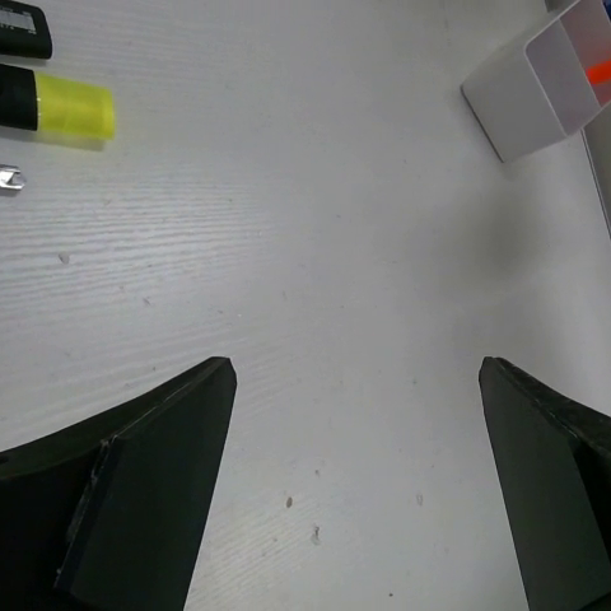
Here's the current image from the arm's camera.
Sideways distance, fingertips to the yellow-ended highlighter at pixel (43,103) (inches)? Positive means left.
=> 5.6
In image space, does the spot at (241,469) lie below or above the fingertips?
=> below
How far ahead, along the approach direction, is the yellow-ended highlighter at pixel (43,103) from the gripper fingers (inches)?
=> 5.1
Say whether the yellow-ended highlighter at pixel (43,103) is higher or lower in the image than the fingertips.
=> higher
